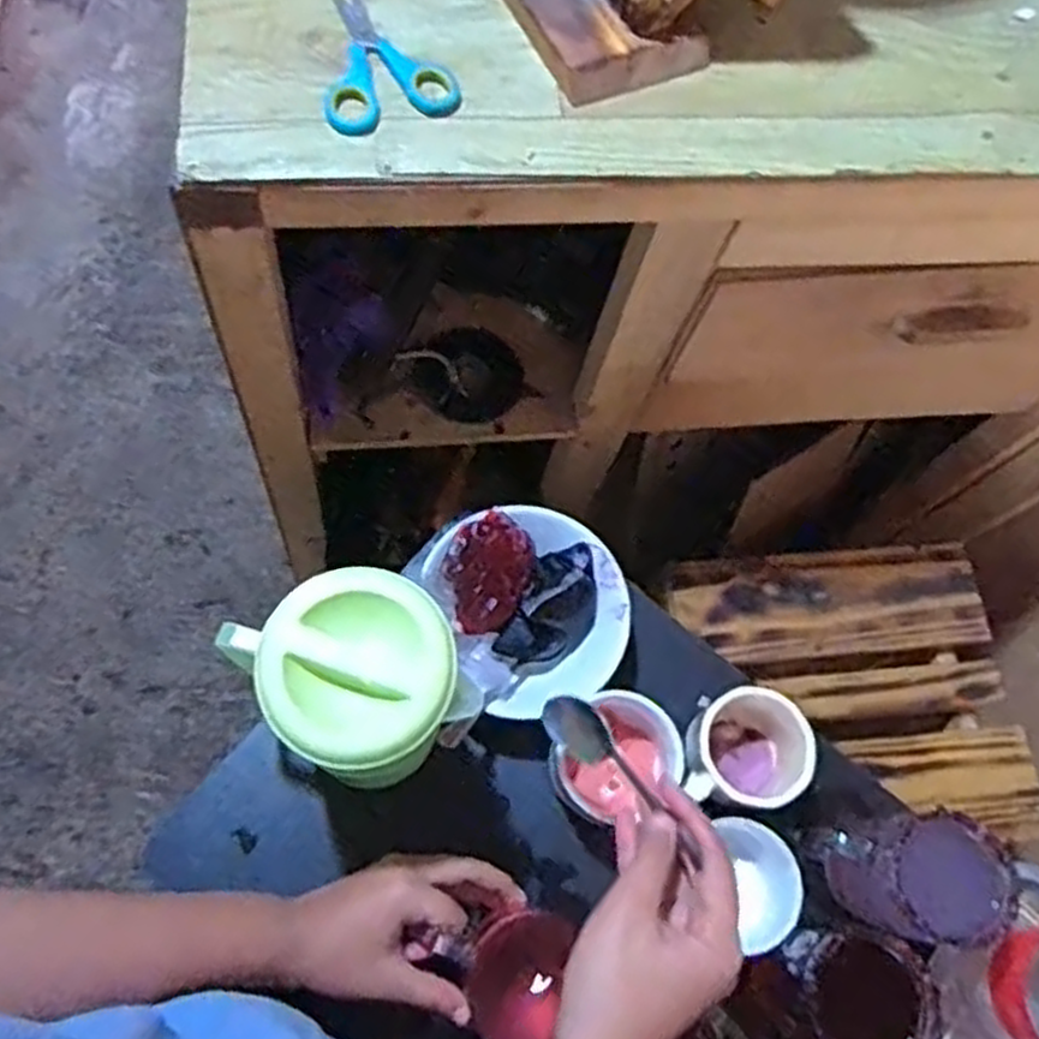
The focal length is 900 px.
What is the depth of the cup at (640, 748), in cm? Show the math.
Edges: (560, 791), (677, 727)
Physical span ≈ 9.5 cm
Apparent span = √((677 - 560)² + (791 - 727)²) = 133 px
Depth = focal length · physical span / apparent span = 900 · 9.5 / 133 = 64.3 cm
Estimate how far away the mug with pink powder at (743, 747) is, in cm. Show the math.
Edges: (686, 747), (816, 747)
Physical span ≈ 9.3 cm
Apparent span = 816 - 686 = 130 px
Depth = focal length · physical span / apparent span = 900 · 9.3 / 130 = 64.4 cm
